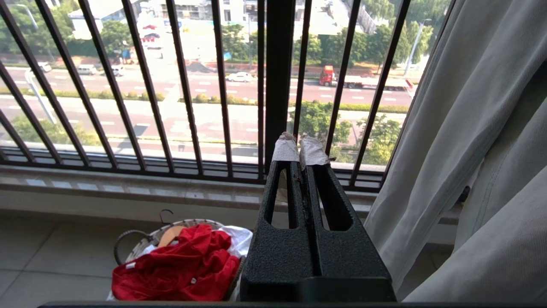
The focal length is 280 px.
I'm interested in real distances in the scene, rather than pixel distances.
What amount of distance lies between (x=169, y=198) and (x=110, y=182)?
30.5 cm

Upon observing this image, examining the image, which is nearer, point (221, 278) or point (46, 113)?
point (221, 278)

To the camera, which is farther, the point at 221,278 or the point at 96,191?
the point at 96,191

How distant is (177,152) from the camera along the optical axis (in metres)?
1.246

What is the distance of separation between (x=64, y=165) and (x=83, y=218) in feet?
1.022

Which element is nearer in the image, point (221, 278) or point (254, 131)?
point (221, 278)

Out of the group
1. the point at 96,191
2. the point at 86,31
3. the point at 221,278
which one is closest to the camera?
the point at 221,278

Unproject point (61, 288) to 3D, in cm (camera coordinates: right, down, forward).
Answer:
(-89.7, 57.2, 117.5)

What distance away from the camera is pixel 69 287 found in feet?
3.863

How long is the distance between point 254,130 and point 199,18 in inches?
17.52

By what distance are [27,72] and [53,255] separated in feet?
2.693

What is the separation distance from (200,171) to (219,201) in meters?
0.159

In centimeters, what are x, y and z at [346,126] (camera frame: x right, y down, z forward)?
(27.3, -10.2, 103.6)

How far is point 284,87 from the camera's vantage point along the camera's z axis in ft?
2.341

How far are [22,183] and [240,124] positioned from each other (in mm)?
1055

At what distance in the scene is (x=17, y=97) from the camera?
1.075 metres

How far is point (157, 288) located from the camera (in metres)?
0.684

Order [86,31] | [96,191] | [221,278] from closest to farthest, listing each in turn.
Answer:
[221,278] < [86,31] < [96,191]

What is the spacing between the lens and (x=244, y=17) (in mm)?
822

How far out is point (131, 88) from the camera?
103.5 centimetres

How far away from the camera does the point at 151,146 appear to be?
123.2cm

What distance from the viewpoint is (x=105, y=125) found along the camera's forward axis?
116.6 cm

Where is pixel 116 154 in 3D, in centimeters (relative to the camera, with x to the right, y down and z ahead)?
(-71.6, 0.2, 127.0)
